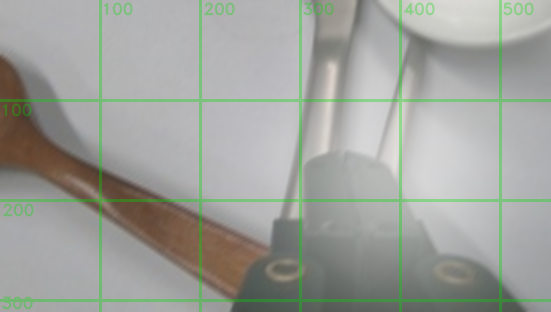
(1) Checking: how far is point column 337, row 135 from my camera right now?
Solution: 4.9 inches
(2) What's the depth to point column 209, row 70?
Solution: 5.6 inches
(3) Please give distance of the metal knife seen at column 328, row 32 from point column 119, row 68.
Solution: 2.5 inches
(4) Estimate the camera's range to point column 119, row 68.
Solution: 5.8 inches
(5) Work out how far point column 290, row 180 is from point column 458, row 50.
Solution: 2.3 inches
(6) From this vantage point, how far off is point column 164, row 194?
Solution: 5.1 inches
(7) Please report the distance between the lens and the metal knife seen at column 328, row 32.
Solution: 5.4 inches
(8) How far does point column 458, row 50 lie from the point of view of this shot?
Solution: 5.2 inches
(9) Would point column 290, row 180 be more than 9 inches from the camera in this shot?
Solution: no
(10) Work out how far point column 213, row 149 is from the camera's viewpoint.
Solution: 5.2 inches
